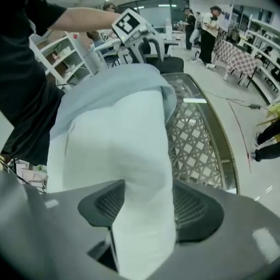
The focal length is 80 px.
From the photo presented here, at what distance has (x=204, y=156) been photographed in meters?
0.207

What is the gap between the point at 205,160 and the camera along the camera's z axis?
201mm

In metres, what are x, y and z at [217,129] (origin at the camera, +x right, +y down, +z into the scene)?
(0.265, -0.038, 0.213)

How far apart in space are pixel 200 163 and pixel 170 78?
0.412 metres

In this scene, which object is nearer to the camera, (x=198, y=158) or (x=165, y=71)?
(x=198, y=158)

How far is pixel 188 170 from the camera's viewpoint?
207 mm

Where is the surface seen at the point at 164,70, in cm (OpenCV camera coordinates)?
(22.9, -69.1, 64.6)

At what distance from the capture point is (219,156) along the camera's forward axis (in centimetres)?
19.1

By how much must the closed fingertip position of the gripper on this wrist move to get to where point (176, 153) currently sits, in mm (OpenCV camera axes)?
(107, -12, 127)

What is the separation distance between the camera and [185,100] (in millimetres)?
291

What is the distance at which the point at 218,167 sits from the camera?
181 mm

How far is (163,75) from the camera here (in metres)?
0.362

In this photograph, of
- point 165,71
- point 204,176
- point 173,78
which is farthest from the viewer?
point 165,71

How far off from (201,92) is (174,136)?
254 mm

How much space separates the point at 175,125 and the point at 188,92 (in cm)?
18.6

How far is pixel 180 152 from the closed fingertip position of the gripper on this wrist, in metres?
0.173

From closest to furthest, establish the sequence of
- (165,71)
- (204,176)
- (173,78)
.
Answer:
(204,176)
(173,78)
(165,71)

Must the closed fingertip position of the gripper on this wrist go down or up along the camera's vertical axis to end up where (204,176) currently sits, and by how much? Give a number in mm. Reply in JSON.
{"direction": "down", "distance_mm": 54}

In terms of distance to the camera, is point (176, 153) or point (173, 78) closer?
point (176, 153)

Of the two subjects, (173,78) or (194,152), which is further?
(173,78)

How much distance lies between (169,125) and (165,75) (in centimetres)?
30.5

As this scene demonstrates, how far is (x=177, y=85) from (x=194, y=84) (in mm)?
86

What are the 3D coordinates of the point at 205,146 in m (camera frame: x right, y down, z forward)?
(0.206, 0.022, 0.214)

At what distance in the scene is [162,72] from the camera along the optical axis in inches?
25.57

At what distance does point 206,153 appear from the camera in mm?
207

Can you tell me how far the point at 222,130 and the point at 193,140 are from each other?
0.120 meters
